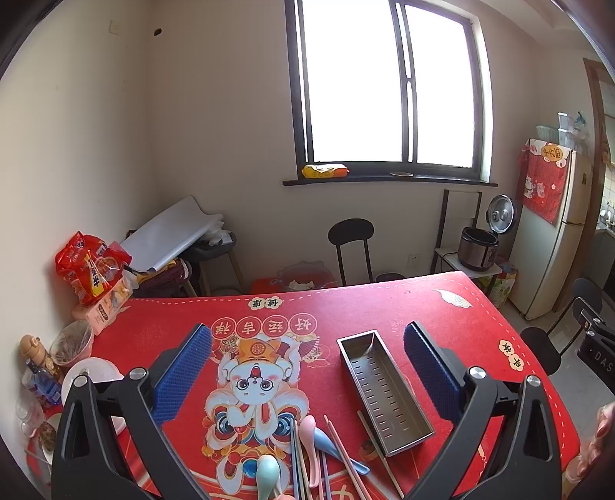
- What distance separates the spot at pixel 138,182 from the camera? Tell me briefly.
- In this image, the depth of the spot at pixel 138,182 is roughly 99.8 cm.
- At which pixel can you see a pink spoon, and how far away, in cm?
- 309,434, 32.7 cm
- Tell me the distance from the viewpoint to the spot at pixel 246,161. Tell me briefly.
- Relative to the camera, the spot at pixel 246,161 sits at a depth of 120.4 cm.
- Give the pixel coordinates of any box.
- 105,307
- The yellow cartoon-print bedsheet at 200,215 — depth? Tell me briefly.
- This photo doesn't show any yellow cartoon-print bedsheet.
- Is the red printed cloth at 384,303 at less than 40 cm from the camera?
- Nope
